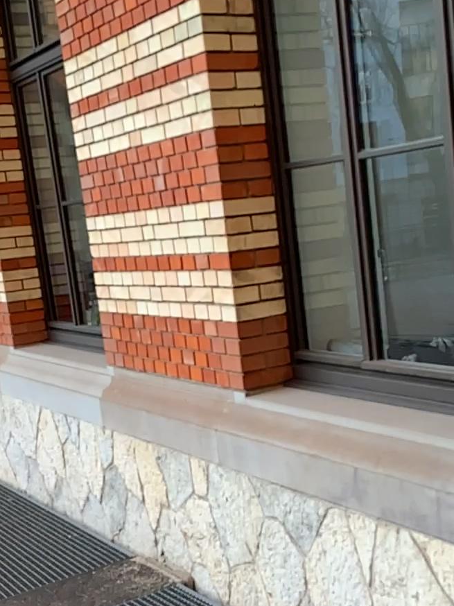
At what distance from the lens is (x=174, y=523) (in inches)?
195

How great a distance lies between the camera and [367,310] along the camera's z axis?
4.60 m

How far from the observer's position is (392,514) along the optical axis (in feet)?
11.3

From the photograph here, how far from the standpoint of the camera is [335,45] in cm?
454

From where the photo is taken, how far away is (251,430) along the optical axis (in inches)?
169

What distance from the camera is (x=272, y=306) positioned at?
4481mm

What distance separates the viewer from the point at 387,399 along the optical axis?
3.90 m

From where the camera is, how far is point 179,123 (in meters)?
4.69
